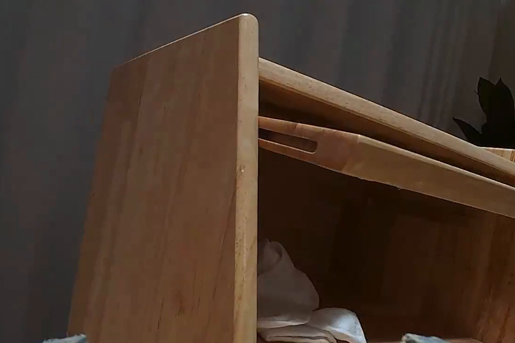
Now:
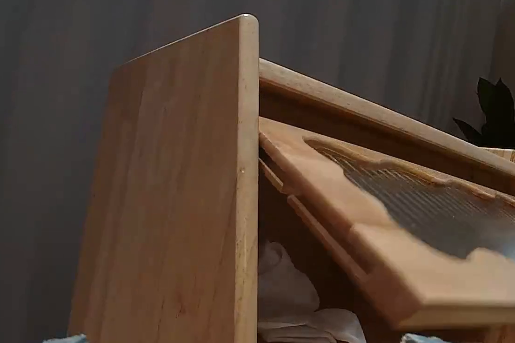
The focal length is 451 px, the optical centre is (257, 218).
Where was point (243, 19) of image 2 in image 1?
[243, 18]
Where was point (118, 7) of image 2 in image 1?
[118, 7]
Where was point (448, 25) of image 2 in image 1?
[447, 26]
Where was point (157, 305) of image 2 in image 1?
[156, 304]
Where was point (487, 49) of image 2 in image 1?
[487, 50]
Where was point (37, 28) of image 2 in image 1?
[37, 28]
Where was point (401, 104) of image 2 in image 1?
[401, 105]
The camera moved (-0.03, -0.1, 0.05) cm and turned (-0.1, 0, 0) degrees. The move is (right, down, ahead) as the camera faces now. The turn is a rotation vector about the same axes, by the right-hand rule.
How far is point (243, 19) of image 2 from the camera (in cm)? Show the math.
Match in image 1: (243, 18)
Lens distortion: small
With the camera's turn undone = (243, 18) rotated by (0.1, 0, 0) degrees = (243, 17)
Disparity in y = 17 − 19 = -2 px, too small to triangulate
Depth ≈ 26.3 cm
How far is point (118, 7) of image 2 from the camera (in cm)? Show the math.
Match in image 1: (118, 7)
Lens distortion: too large to triangulate
Depth ≈ 99.2 cm
